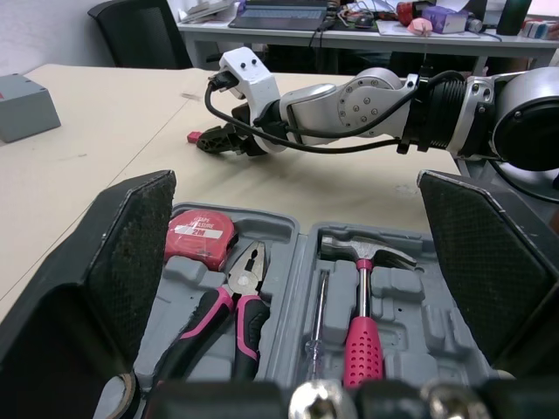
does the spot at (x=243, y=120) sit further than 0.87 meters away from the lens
no
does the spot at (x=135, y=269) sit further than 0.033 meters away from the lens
yes
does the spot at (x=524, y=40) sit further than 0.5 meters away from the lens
yes
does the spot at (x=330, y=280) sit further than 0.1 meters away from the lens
yes
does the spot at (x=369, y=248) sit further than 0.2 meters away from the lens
yes
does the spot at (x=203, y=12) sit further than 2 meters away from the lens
no
